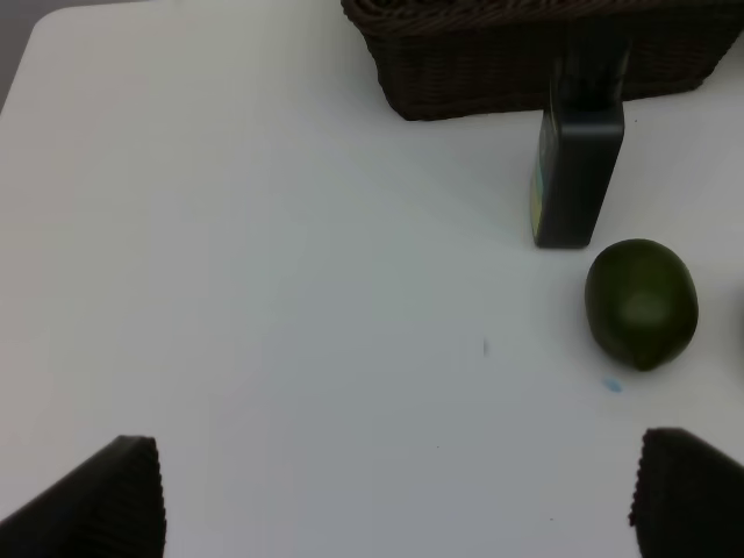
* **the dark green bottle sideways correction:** 10.6 cm to the right.
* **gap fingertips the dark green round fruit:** 28.0 cm.
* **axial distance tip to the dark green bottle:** 27.4 cm.
